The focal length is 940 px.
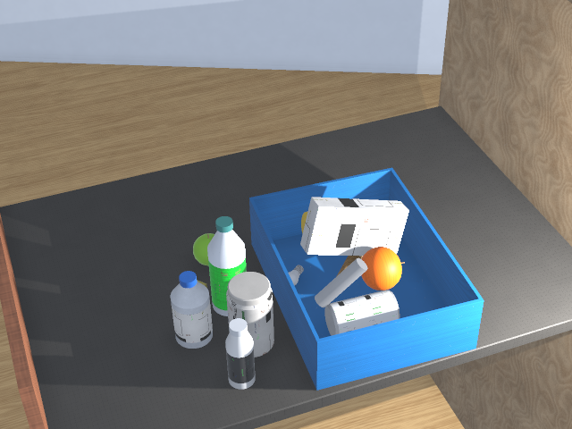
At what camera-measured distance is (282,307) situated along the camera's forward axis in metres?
1.74

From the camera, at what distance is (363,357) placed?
1.60 m

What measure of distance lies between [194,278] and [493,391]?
42.69 inches

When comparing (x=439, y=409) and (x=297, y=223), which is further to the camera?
(x=439, y=409)

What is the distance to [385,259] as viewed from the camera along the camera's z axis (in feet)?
5.50

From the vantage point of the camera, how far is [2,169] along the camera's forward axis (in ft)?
11.81

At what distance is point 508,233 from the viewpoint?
6.292 feet

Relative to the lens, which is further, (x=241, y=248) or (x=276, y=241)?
(x=276, y=241)

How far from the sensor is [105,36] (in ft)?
13.47

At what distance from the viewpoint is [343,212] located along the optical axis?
5.514 feet

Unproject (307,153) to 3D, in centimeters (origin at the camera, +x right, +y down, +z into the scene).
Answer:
(4.8, -13.9, 214.5)

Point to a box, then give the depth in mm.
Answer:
(352, 226), 1701 mm

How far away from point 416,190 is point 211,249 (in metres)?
0.56

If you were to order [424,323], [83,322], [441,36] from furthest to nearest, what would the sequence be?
[441,36] > [83,322] > [424,323]

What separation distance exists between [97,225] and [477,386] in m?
1.12

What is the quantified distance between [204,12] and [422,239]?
244.2 cm

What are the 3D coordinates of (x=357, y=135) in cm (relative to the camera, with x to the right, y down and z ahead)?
(16.8, -18.4, 219.6)

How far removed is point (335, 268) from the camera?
1841 millimetres
